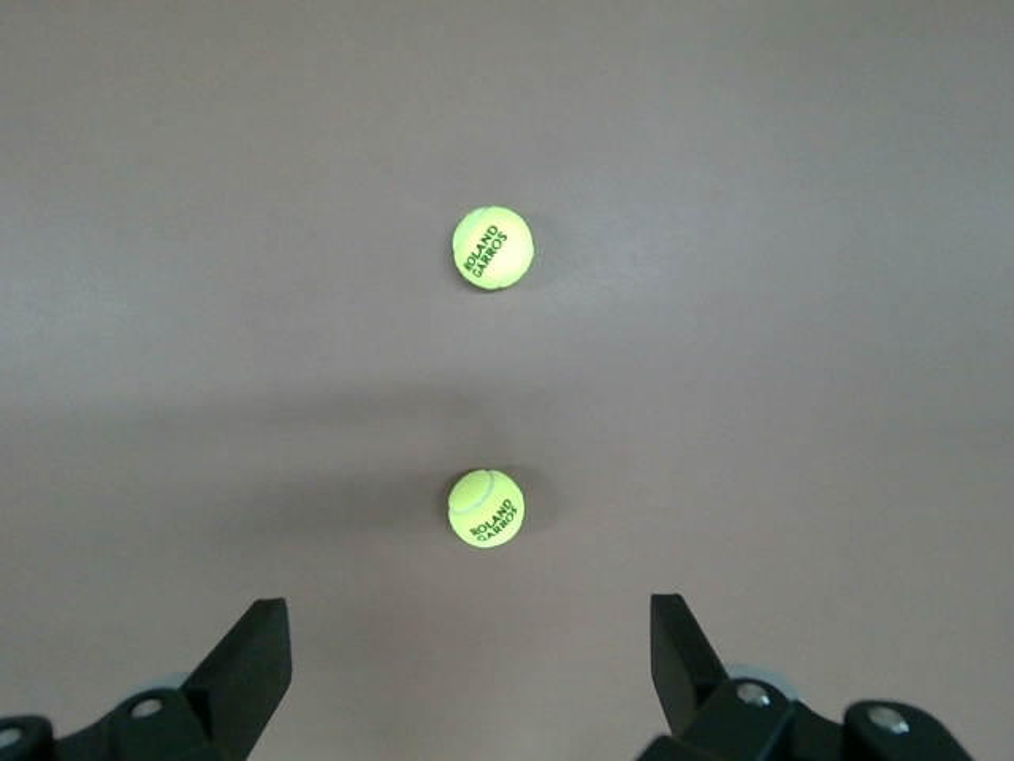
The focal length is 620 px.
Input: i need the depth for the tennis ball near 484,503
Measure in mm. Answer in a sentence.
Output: The camera sees the tennis ball near 484,503 at a depth of 516mm.
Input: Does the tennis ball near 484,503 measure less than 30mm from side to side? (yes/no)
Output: No
